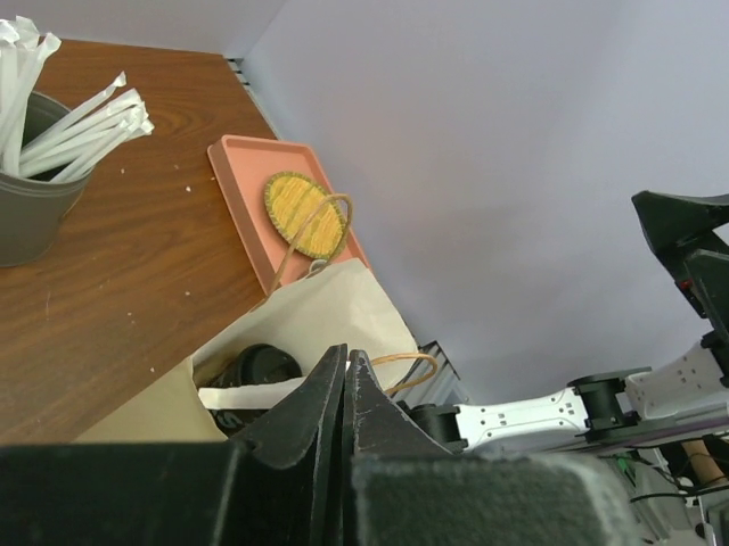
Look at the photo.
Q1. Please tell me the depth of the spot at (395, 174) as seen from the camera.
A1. 87.1 cm

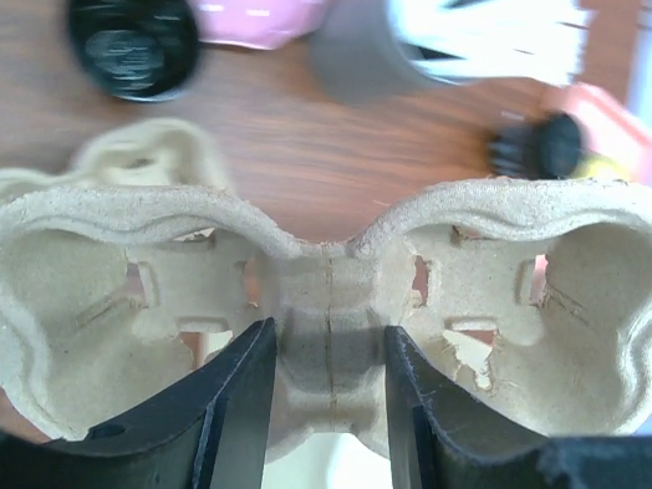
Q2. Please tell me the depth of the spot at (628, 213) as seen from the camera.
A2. 12.1 cm

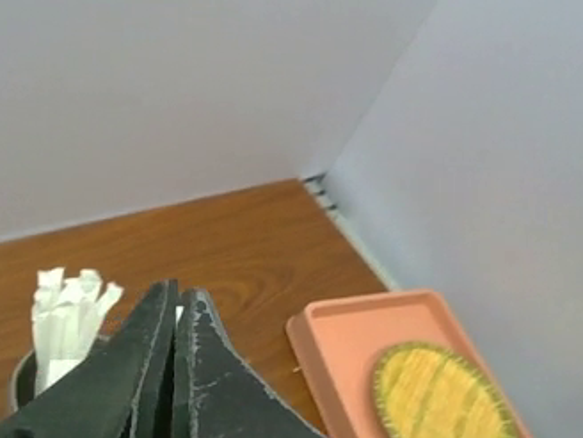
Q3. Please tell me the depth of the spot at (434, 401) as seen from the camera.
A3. 81.7 cm

